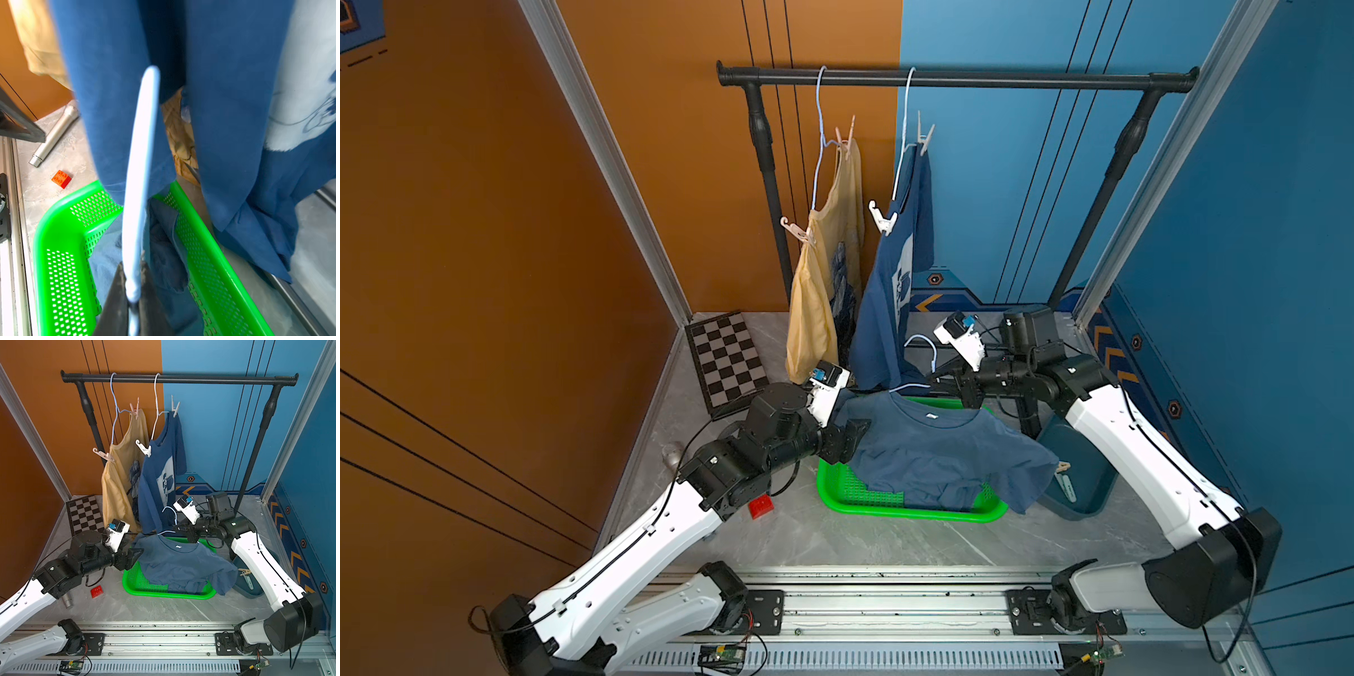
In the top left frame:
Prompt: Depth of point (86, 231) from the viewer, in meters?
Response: About 0.383m from the camera.

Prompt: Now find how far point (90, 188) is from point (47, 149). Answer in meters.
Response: Roughly 0.277m in a straight line.

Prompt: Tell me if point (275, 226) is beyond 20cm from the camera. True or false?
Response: True.

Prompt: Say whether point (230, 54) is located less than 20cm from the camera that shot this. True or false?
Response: True.

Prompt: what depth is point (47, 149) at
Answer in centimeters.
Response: I'd estimate 49.8cm.

